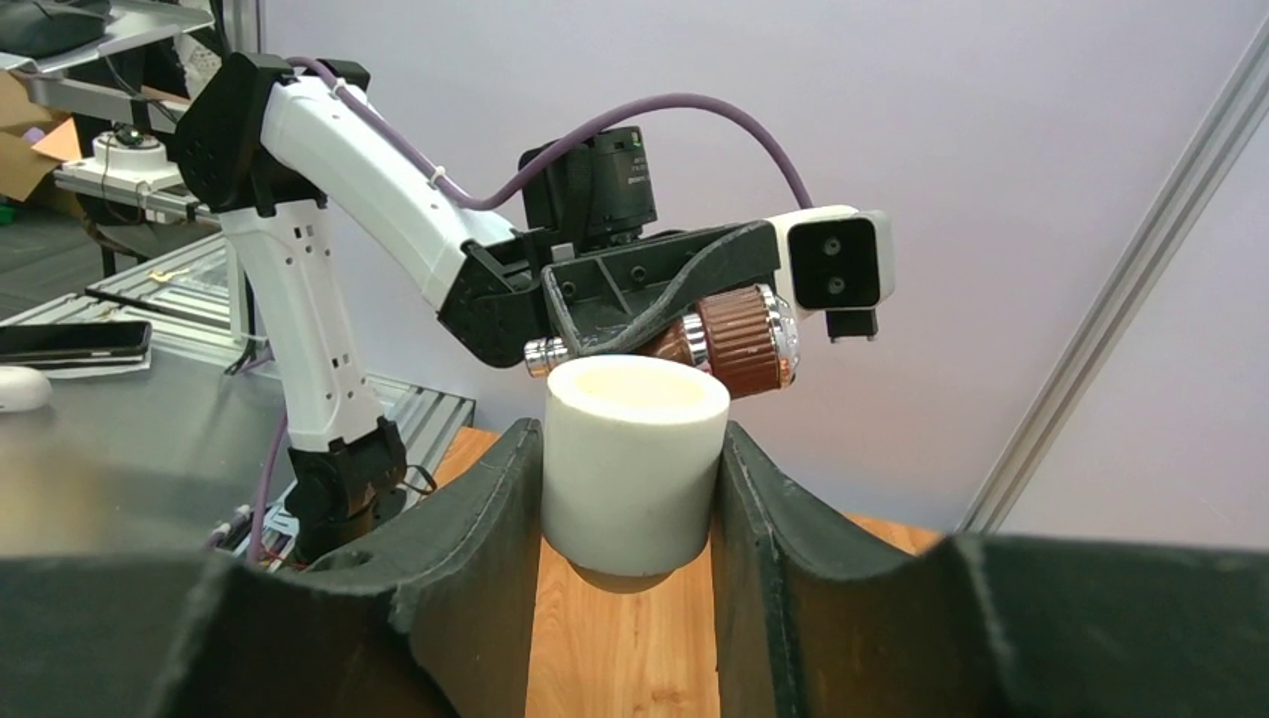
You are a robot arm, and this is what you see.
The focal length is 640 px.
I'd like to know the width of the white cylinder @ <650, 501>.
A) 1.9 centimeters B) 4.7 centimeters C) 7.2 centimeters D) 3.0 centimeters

D

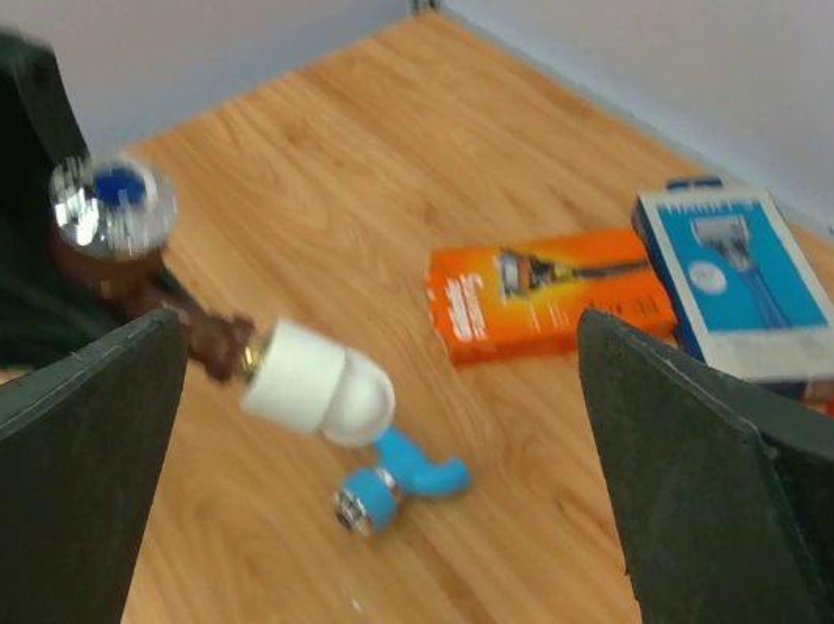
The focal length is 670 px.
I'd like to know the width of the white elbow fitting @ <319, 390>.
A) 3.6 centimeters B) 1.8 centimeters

A

